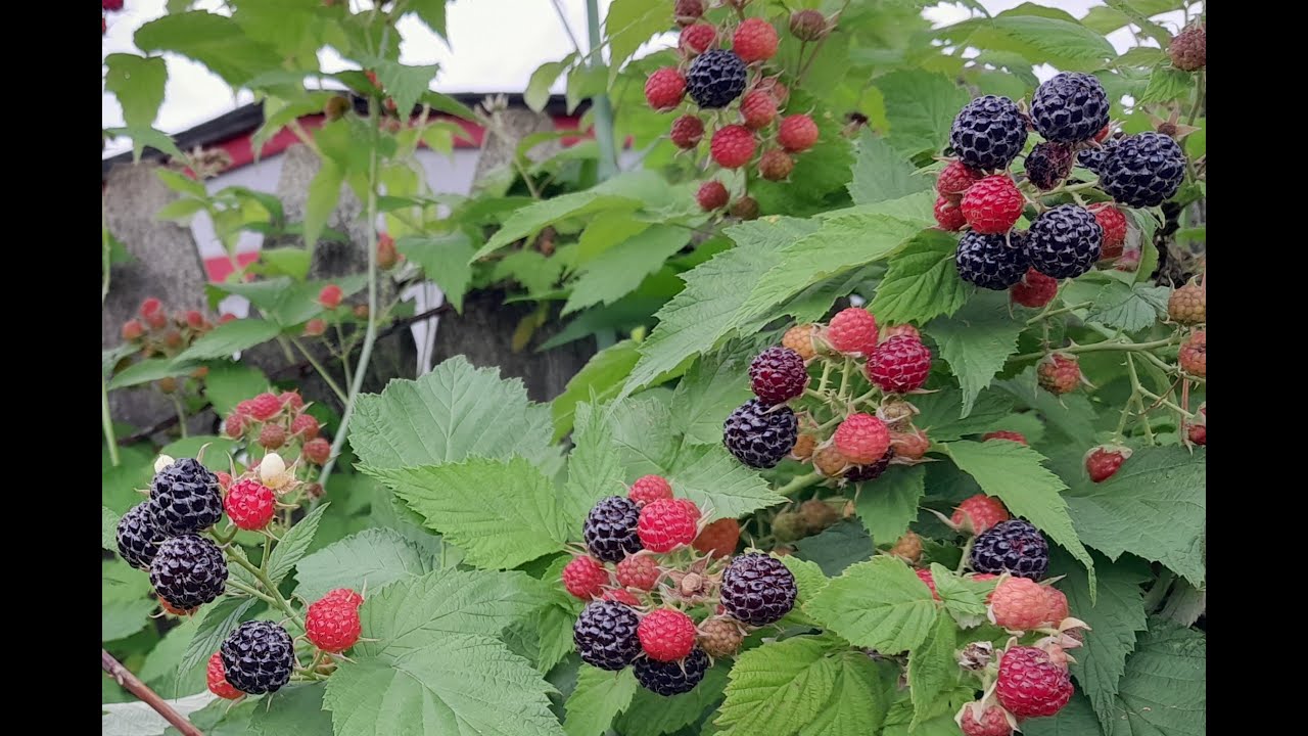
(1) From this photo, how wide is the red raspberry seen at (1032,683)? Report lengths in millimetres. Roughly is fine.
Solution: Roughly 13 mm.
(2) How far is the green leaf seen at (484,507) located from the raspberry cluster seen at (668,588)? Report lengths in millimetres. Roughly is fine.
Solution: Just about 44 mm.
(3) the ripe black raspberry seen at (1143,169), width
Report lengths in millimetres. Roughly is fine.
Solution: It measures about 13 mm.
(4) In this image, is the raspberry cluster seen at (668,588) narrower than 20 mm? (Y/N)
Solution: N
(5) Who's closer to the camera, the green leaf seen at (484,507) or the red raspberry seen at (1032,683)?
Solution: The red raspberry sits closer.
